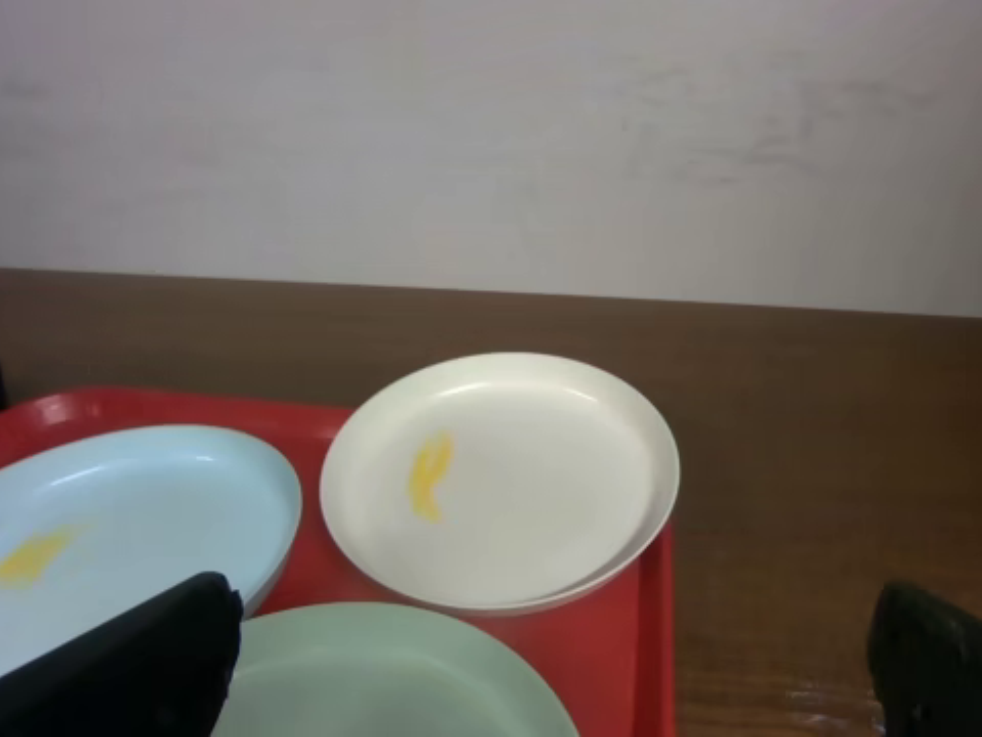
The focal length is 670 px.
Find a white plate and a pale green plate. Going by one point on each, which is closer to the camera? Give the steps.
White plate: at (500, 531), depth ≈ 33.7 cm
Pale green plate: at (354, 668), depth ≈ 26.8 cm
Comparison: 26.8 < 33.7
Closer to the camera: pale green plate
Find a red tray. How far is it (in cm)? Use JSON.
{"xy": [594, 643], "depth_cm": 28.3}
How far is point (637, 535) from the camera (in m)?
0.33
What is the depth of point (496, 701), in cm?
24.9
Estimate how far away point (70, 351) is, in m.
0.52
